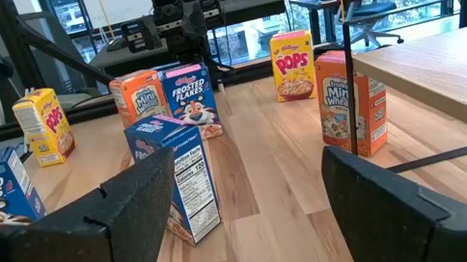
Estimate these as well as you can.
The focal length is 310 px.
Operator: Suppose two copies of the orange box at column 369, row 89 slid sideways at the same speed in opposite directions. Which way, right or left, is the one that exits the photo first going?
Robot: Right
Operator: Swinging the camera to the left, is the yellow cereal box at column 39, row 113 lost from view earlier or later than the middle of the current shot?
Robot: Later
